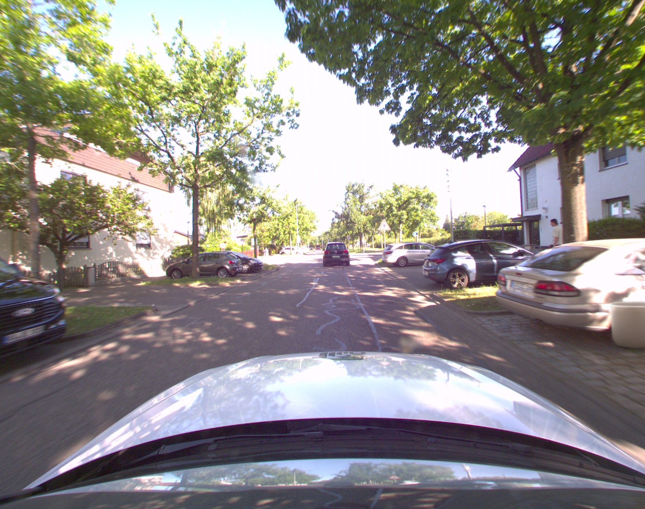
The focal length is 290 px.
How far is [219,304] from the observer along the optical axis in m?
8.66

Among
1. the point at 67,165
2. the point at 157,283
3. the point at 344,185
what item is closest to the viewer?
the point at 67,165

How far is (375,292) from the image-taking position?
8.99 m

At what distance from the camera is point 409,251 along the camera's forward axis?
56.8 ft

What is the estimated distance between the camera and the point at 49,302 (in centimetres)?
494

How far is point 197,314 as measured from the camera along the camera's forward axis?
24.4 ft

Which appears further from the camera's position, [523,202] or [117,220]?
[523,202]

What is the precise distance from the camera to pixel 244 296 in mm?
9573

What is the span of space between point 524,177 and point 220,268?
2195 cm

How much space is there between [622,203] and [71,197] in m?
25.3

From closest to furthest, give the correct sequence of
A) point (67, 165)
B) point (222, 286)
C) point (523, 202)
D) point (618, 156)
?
point (67, 165) < point (222, 286) < point (618, 156) < point (523, 202)

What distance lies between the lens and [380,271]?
15.6 m

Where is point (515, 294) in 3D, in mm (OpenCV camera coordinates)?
(3164, 638, 4573)

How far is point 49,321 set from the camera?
480 centimetres

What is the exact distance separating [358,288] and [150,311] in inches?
238

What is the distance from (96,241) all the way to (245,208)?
348 inches

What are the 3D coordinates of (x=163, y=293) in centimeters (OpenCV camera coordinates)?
(-579, 140, 1101)

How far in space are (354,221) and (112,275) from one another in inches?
1442

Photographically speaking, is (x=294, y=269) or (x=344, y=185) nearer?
(x=294, y=269)

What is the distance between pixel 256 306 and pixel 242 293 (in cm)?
272

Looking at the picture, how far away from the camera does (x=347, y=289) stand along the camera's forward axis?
9.59m

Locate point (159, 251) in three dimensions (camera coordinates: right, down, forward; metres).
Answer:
(-12.53, -0.30, 23.15)

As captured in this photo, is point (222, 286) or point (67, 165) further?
point (222, 286)
